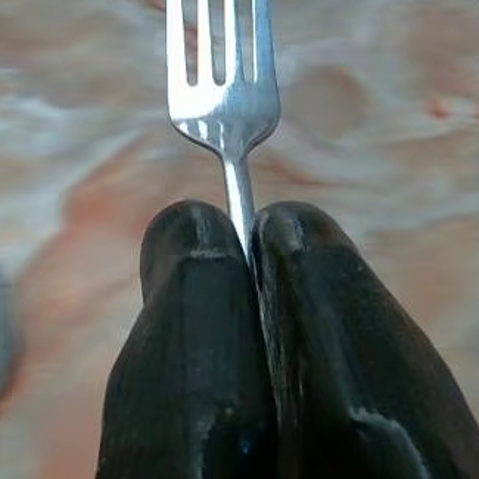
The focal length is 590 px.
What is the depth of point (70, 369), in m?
0.170
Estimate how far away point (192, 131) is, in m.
0.122
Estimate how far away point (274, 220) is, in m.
0.090
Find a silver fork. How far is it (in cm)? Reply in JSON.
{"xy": [227, 117], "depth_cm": 12.2}
